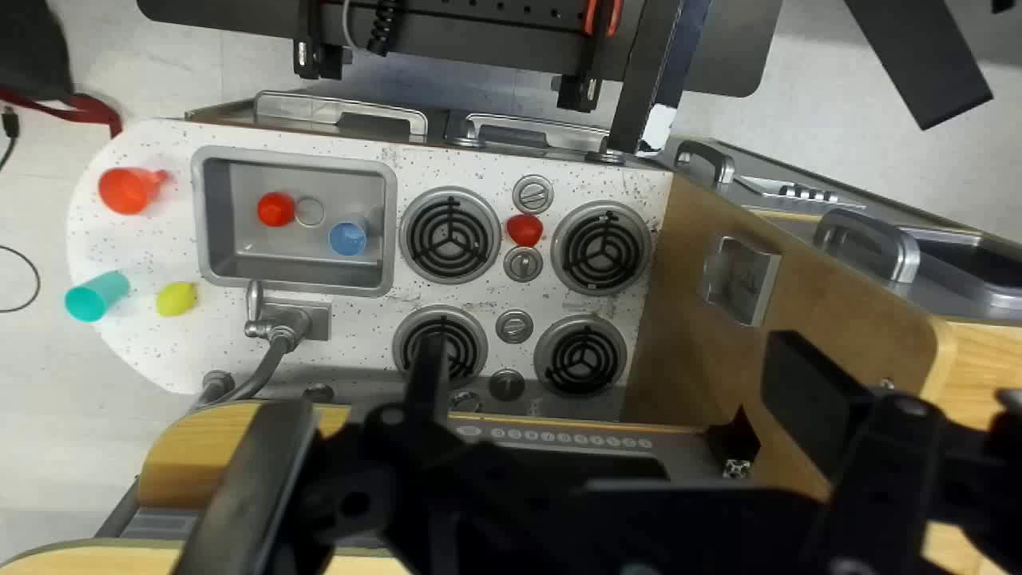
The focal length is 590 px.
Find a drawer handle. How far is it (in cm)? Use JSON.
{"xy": [885, 254], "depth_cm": 40.9}
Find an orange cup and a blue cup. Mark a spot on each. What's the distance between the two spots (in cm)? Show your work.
Orange cup: at (129, 184), depth ≈ 67.9 cm
Blue cup: at (90, 298), depth ≈ 70.3 cm
Difference in the image plane ≈ 14.6 cm
Depth difference = 70.3 - 67.9 = 2.4 cm
Straight-line distance = sqrt(difference in the image plane^2 + depth difference^2) = sqrt(14.6^2 + 2.4^2) = 14.8 cm
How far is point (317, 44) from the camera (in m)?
0.616
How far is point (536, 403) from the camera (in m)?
0.823
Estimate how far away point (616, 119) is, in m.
0.588
